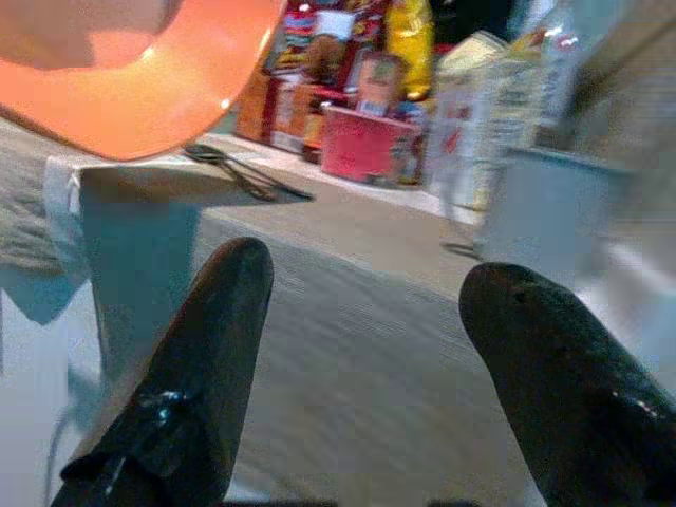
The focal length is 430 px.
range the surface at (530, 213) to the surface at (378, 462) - 7.1 in
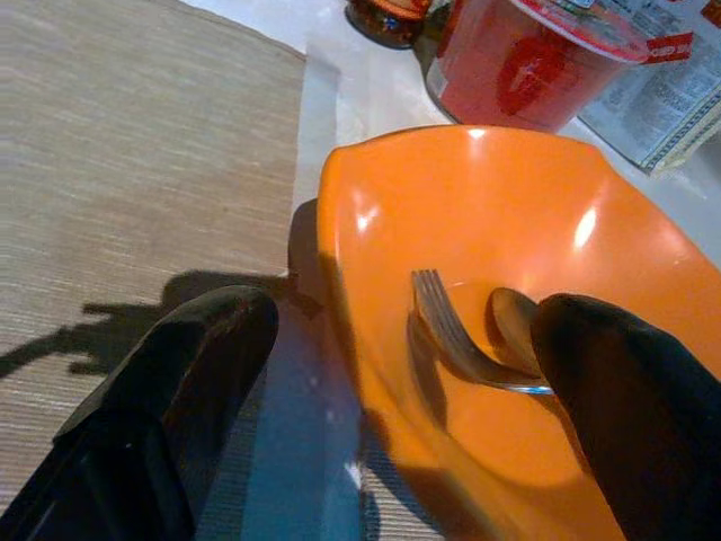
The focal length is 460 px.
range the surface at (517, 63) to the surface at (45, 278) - 10.7 in
